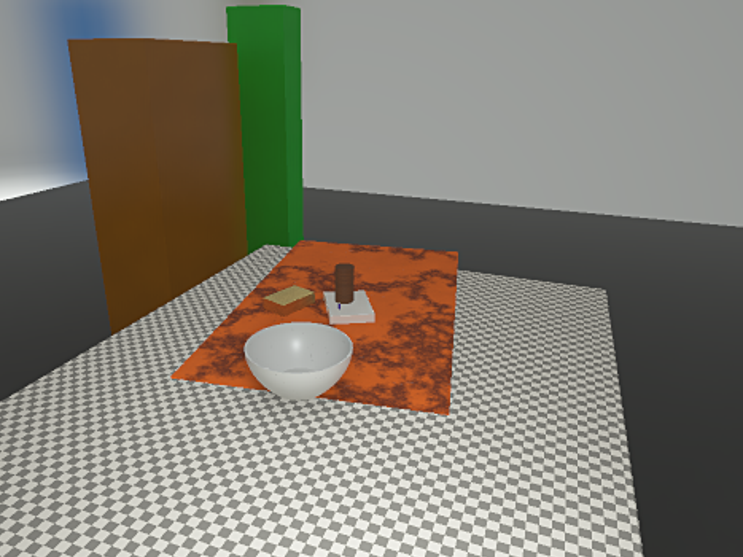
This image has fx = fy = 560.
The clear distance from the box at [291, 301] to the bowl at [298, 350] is 14.1 cm.
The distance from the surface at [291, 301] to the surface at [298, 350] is 16.5 cm.
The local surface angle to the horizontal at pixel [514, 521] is 0°.
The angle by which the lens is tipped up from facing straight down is 69°.
